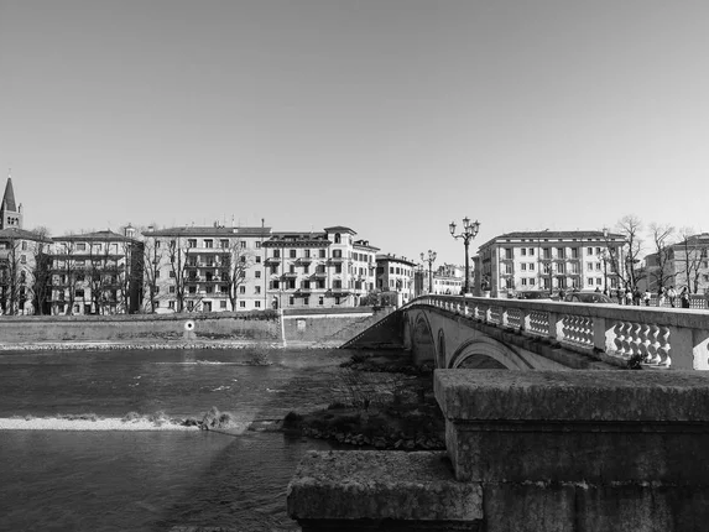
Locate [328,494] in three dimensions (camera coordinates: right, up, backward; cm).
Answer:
(-13, -115, -251)

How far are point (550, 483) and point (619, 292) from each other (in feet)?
131

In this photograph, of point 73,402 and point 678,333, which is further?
point 73,402

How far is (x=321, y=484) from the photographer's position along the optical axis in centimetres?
253

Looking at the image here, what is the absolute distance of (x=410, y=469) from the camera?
272cm

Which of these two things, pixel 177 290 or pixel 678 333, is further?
pixel 177 290

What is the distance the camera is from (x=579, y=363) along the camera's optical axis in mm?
8441

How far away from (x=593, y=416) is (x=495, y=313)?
15386mm

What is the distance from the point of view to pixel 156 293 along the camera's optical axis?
3091 inches

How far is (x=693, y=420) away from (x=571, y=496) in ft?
2.35

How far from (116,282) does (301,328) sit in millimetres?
32477

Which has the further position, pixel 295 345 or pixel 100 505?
pixel 295 345

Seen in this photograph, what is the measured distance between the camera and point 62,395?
31137 millimetres

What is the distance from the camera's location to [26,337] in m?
63.1

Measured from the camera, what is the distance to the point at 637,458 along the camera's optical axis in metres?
2.56

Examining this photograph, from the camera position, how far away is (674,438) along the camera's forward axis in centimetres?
255

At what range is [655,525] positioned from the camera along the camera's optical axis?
2.53 meters

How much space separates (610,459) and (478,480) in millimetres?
688

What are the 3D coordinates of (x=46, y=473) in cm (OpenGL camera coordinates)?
(-1051, -708, -1701)

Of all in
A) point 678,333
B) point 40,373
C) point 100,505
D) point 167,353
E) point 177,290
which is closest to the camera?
point 678,333

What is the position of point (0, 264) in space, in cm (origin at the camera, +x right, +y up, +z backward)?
(-5352, 25, -7556)

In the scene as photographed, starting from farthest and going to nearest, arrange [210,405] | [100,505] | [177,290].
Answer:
[177,290] > [210,405] > [100,505]

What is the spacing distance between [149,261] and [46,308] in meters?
19.1
